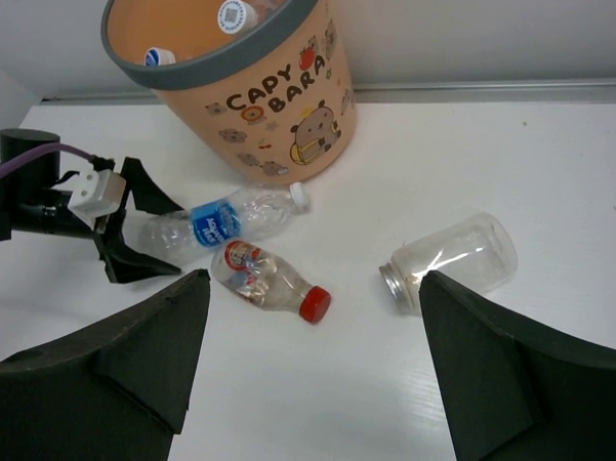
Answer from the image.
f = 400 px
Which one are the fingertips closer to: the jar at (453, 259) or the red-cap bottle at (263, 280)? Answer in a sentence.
The jar, it's closer.
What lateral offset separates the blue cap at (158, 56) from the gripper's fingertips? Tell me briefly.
Estimate: 17.5 centimetres to the left.
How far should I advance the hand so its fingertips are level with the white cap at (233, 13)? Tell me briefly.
26.9 centimetres along the approach axis.
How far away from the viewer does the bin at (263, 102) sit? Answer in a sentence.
Its depth is about 40.6 centimetres.
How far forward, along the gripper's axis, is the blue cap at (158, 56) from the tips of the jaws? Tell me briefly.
Still 34.7 centimetres.
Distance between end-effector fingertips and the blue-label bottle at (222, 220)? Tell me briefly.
Approximately 39.3 centimetres.
